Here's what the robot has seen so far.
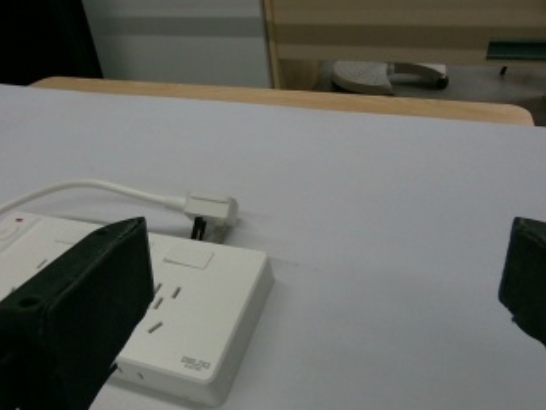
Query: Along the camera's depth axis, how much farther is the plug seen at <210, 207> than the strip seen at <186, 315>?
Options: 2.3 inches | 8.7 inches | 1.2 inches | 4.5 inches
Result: 2.3 inches
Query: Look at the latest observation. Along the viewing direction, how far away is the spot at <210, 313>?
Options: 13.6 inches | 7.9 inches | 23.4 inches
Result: 7.9 inches
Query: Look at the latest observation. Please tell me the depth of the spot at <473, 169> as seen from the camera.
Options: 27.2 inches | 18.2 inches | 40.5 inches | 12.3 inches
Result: 12.3 inches
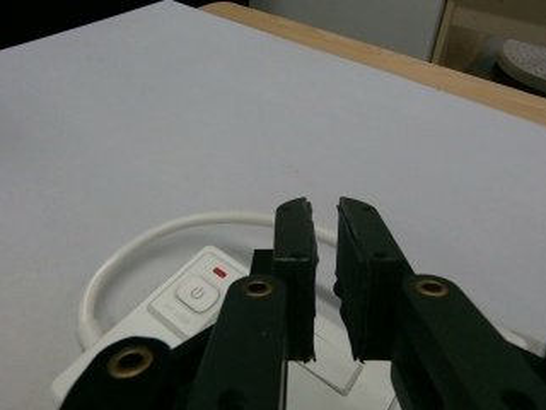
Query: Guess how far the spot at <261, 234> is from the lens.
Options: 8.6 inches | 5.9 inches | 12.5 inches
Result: 8.6 inches
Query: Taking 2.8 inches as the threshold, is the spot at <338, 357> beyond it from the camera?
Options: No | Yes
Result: Yes
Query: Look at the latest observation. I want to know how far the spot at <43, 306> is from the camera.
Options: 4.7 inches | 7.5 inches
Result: 7.5 inches
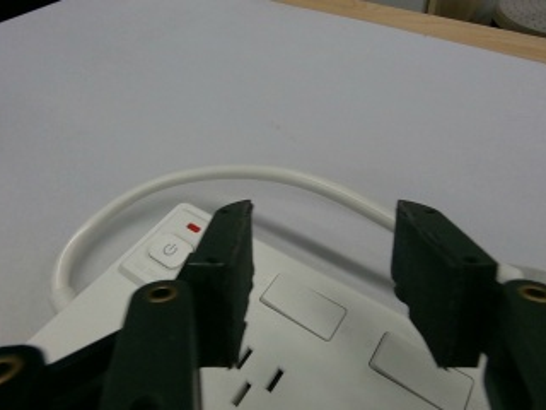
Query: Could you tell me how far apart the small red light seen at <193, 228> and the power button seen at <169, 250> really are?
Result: 0.5 inches
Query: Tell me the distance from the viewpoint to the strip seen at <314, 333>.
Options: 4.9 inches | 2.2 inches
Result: 4.9 inches
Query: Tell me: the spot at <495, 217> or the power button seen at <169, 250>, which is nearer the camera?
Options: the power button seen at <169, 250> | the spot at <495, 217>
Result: the power button seen at <169, 250>
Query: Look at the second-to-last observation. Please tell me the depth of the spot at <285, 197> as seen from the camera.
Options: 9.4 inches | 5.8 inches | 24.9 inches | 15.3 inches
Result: 9.4 inches
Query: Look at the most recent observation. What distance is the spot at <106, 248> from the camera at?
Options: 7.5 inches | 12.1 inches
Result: 7.5 inches
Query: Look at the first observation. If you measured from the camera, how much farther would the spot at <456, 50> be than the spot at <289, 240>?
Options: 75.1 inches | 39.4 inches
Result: 39.4 inches
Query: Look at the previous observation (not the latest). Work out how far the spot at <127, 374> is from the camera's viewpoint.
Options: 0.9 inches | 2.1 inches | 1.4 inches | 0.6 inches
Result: 2.1 inches
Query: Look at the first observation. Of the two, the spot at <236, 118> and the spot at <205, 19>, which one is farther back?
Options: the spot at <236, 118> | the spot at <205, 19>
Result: the spot at <205, 19>
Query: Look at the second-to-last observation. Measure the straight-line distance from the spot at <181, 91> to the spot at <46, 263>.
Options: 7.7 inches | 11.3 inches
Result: 7.7 inches
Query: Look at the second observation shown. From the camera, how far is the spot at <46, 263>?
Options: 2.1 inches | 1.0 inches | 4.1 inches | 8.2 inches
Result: 8.2 inches
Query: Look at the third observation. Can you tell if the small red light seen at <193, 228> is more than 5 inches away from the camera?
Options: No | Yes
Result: Yes
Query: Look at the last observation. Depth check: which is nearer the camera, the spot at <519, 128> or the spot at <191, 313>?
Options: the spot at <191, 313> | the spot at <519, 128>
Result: the spot at <191, 313>
